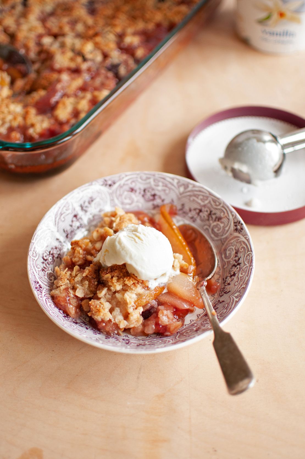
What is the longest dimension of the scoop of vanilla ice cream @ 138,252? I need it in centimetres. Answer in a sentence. Physically, the scoop of vanilla ice cream @ 138,252 is about 4.8 cm in length.
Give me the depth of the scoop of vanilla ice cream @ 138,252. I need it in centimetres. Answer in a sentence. In this image, the depth of the scoop of vanilla ice cream @ 138,252 is roughly 39.1 cm.
